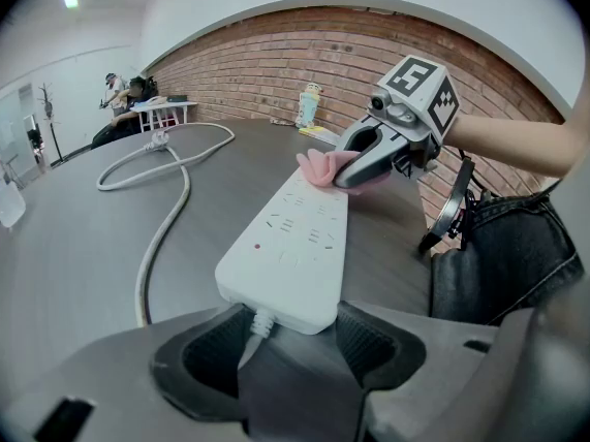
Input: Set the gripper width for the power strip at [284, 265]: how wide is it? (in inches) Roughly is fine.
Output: Somewhere near 3 inches.
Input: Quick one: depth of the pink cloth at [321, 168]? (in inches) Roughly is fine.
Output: I'd say 8 inches.
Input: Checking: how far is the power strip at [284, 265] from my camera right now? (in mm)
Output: 107 millimetres, roughly.
